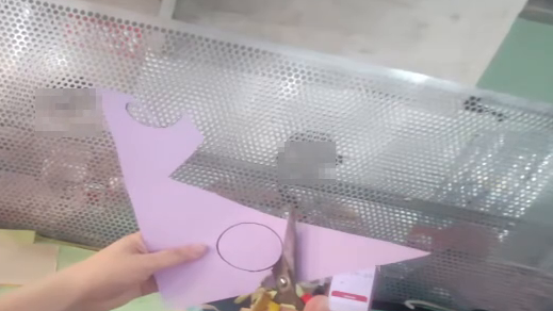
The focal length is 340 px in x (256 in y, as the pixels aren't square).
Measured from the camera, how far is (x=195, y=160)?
0.967m

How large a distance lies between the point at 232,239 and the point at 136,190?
4.05 inches

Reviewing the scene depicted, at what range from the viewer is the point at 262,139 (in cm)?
105.6

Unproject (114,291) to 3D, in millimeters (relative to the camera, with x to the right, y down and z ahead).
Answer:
(-118, 136, 219)

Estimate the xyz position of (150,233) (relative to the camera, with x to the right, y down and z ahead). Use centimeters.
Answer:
(-10.4, 8.7, 26.4)

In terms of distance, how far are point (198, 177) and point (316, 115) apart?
0.414 metres

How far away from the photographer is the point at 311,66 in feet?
3.331

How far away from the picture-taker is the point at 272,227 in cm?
30.2

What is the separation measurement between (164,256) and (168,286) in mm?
35

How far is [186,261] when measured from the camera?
0.845ft

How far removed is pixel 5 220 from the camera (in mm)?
470

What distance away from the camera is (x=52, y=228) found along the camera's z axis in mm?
497

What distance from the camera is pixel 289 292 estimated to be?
26.8 cm

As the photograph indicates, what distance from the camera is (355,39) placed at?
90.87 inches

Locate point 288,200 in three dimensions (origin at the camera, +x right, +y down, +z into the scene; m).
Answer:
(0.035, 0.190, 1.109)
